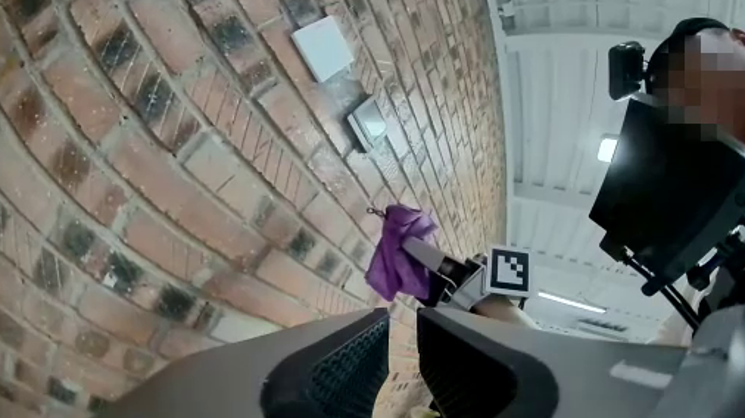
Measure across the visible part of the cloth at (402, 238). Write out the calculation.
True size ≈ 13.4 cm
Opposite edges: (396, 293), (406, 206)
Size in the image = √((406 - 396)² + (293 - 206)²) = 88 px
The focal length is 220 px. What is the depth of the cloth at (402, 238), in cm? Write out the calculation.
Depth = focal length × true size / size in the image = 220 × 13.4 / 88 = 33.5 cm
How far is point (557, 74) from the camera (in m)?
1.23
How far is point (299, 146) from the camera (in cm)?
33.1
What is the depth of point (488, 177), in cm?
121.2
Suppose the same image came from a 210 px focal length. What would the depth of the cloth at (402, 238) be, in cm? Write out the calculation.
Depth = focal length × true size / size in the image = 210 × 13.4 / 88 = 32.0 cm
